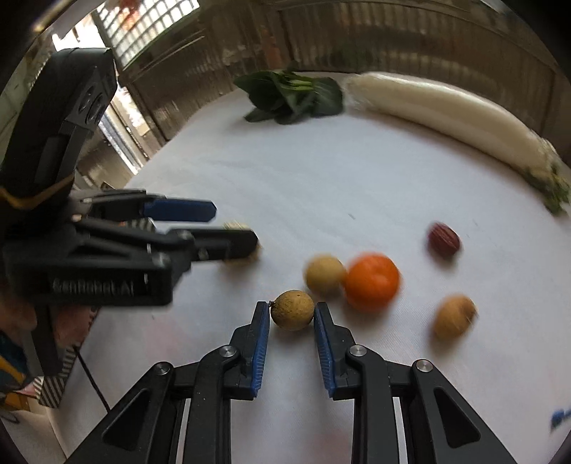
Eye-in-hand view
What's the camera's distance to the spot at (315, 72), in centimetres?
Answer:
I'd estimate 36.1cm.
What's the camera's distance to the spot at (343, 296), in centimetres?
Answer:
I'd estimate 13.3cm.
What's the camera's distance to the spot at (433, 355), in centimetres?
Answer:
I'd estimate 9.8cm.
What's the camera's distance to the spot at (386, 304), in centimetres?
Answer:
I'd estimate 10.6cm.
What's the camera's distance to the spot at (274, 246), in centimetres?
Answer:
I'd estimate 16.4cm.
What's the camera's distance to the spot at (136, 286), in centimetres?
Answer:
I'd estimate 6.3cm.
